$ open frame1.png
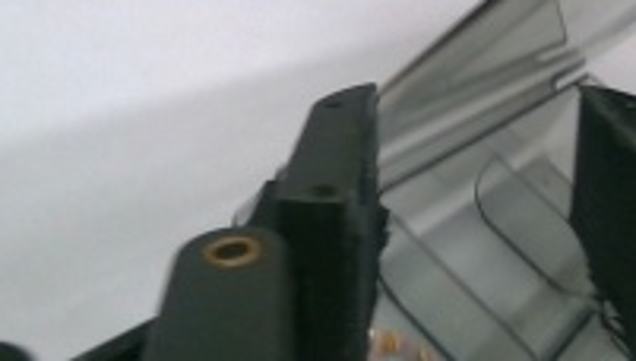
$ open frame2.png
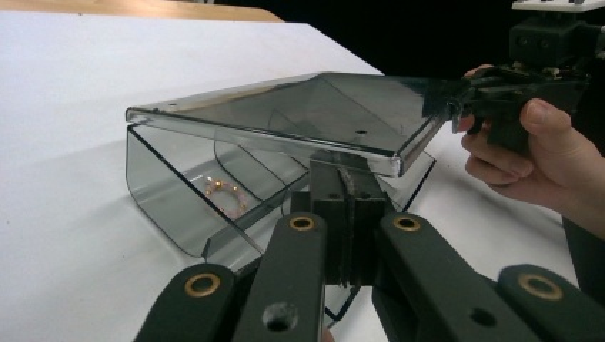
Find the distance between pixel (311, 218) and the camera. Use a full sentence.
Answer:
Along the camera's viewing axis, pixel (311, 218) is 74 mm out.
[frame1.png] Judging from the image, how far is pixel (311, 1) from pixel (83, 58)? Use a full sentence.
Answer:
The direct distance between pixel (311, 1) and pixel (83, 58) works out to 114 mm.
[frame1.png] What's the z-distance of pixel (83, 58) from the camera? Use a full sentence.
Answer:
From where the picture was taken, pixel (83, 58) is about 241 mm away.
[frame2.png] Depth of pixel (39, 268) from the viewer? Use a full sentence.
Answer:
The distance between the camera and pixel (39, 268) comes out to 125 mm.
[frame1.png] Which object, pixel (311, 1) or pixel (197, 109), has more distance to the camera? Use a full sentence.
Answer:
Between pixel (311, 1) and pixel (197, 109), the one lying at greater depth is pixel (311, 1).
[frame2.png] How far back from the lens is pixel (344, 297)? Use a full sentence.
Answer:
Pixel (344, 297) is at a depth of 104 mm.
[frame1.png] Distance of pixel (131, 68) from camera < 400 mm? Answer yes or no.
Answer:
Yes
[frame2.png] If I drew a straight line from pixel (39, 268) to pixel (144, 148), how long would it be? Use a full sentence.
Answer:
Between pixel (39, 268) and pixel (144, 148), the distance is 63 mm.
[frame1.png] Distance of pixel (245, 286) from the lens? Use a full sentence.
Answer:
The picture puts pixel (245, 286) at a depth of 73 mm.
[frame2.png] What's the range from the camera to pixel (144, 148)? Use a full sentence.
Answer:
The picture puts pixel (144, 148) at a depth of 138 mm.
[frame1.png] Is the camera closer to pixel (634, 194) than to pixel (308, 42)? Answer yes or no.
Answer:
Yes
